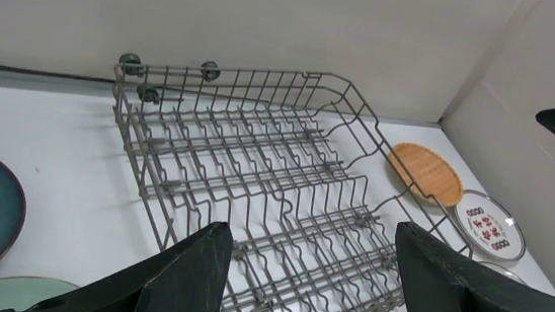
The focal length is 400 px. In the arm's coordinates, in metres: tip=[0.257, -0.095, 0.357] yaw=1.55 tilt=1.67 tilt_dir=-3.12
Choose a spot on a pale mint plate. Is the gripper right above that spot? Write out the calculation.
Pale mint plate: at (21, 293)
Spot straight below the gripper: below the picture
Offset right in the picture ≈ -0.174 m
Offset up in the picture ≈ 0.110 m
Picture right, in the arm's axes = (cos(yaw), sin(yaw)) = (cos(1.55), sin(1.55)) = (0.021, 1.000)
Picture up, in the arm's axes = (-sin(yaw), cos(yaw)) = (-1.000, 0.021)
Move = offset right × picture right + offset up × picture up = -0.174 × (0.021, 1.000) + 0.110 × (-1.000, 0.021) = (-0.114, -0.172) m
Goal = tip + move = (0.257, -0.095) + (-0.114, -0.172) = (0.143, -0.267) m
Length of the move = √((-0.114)² + (-0.172)²) = 0.206 m
Lined up (within 0.02 m)? 0.206 ≥ 0.02, so no
